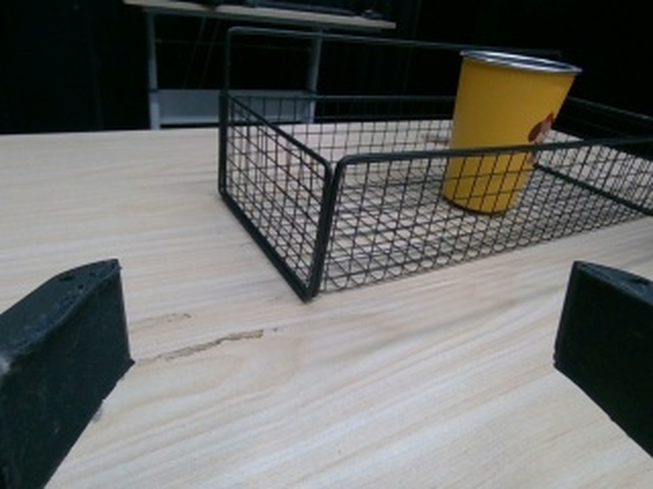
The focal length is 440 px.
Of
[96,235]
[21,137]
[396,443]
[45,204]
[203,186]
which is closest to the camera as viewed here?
[396,443]

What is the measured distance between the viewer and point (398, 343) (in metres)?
0.219

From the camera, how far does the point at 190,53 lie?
1733 mm

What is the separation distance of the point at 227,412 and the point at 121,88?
5.762ft

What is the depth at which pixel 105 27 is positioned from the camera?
1.518 meters

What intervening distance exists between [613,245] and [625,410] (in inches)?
12.89

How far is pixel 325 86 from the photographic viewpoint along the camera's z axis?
183.3 centimetres

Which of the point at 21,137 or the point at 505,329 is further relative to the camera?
the point at 21,137

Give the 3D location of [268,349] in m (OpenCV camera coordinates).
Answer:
(-0.027, 0.049, 0.203)

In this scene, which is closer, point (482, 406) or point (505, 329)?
point (482, 406)

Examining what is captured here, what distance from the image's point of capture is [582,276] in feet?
0.255

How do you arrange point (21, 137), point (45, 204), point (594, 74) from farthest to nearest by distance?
point (594, 74) > point (21, 137) > point (45, 204)

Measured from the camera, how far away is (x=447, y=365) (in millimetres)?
210

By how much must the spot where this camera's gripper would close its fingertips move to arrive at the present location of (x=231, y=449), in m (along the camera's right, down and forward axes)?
(-0.038, 0.066, 0.043)

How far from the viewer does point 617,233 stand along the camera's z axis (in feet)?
1.213

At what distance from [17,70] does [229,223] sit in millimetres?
1635

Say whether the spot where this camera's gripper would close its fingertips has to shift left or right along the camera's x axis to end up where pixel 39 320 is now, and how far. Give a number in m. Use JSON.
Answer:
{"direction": "left", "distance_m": 0.044}

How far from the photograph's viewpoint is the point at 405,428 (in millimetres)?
175

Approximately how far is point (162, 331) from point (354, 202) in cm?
18.5

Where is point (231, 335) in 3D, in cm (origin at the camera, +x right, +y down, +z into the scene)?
(-4.5, 4.3, 20.8)

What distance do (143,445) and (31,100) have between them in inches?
70.07

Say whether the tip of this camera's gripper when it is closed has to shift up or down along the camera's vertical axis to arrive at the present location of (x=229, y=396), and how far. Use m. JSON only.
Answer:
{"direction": "down", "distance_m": 0.054}

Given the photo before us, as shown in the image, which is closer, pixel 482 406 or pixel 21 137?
pixel 482 406

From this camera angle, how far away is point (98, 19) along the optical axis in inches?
59.05

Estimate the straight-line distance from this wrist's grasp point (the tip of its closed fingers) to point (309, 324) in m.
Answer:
0.114

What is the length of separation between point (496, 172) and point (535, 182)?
13.2cm

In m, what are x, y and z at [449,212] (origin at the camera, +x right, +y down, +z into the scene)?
(0.098, -0.025, 0.360)
